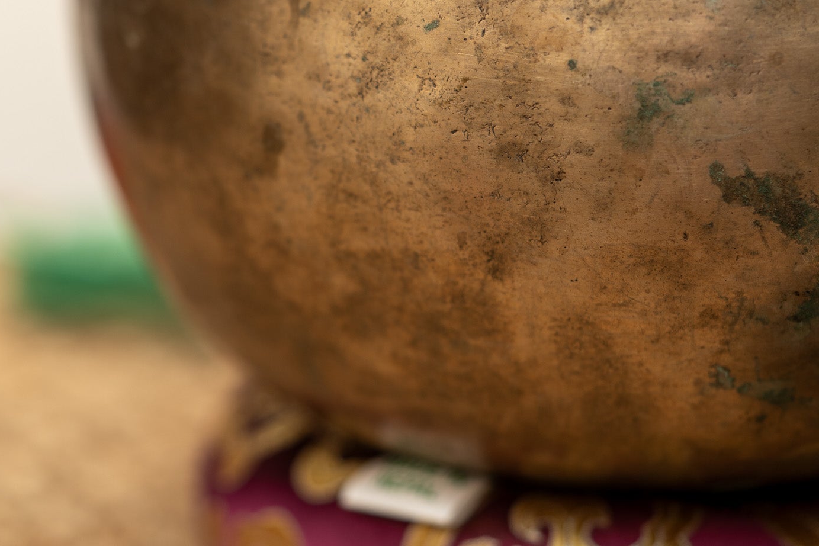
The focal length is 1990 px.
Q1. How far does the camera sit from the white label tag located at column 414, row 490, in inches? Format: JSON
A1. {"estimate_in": 11.0}

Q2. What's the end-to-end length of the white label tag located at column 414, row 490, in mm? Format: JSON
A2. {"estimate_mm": 20}

